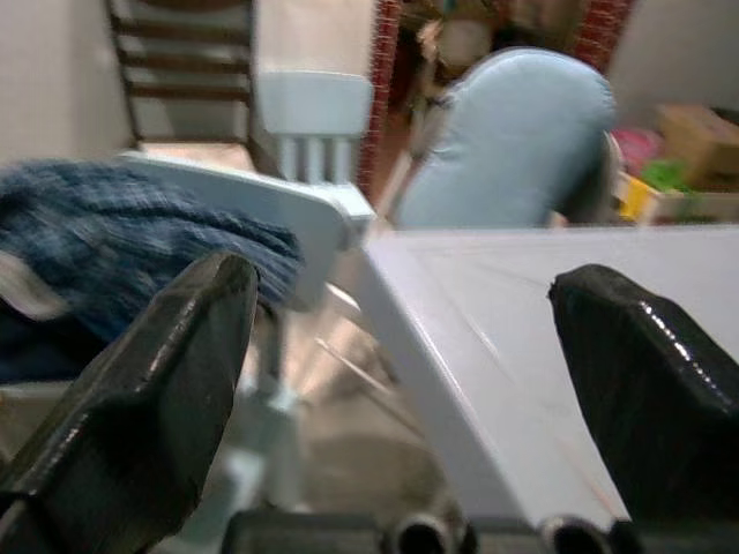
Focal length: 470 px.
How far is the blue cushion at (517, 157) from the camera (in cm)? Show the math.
Physical span ≈ 27.4 cm
Edge pixels: (446, 124), (577, 185)
Span in the image = √((577 - 446)² + (185 - 124)²) = 145 px
Depth = focal length × physical span / span in the image = 470 × 27.4 / 145 = 88.8 cm
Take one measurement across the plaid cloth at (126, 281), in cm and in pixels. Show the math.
Physical span ≈ 15.7 cm
Edge pixels: (106, 340), (163, 182)
Span in the image = √((163 - 106)² + (340 - 182)²) = 168 px
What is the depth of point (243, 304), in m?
0.09
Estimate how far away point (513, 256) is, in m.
0.33
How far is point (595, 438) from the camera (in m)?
0.09
